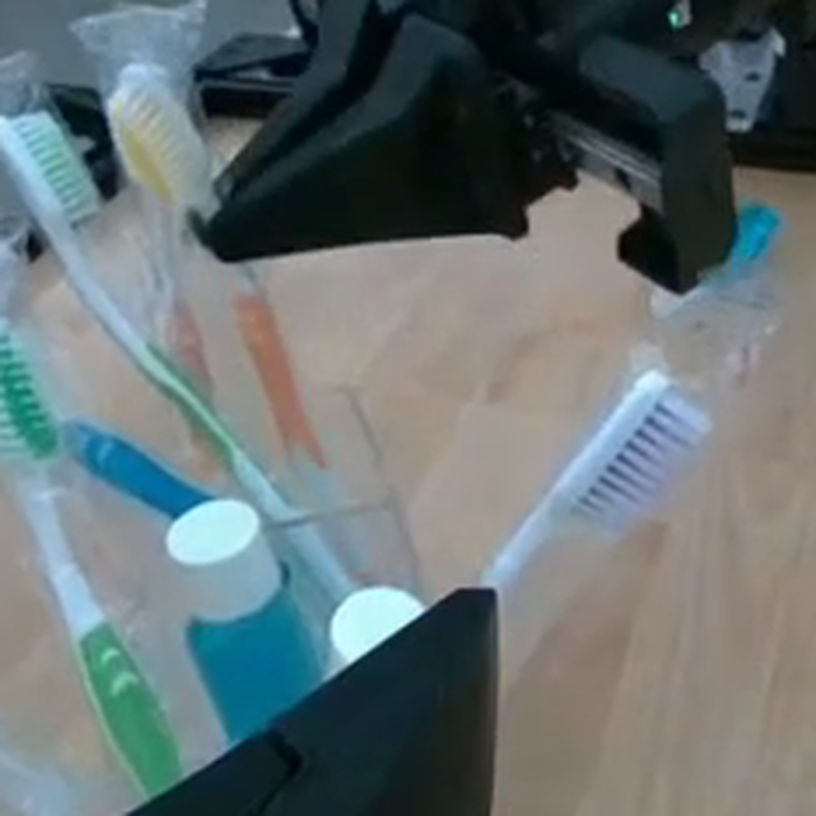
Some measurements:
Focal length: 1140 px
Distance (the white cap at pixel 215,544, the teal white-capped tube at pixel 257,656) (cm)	3
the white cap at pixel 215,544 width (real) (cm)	2
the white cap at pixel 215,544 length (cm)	3
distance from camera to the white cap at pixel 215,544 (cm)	27
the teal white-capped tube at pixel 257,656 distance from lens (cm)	29
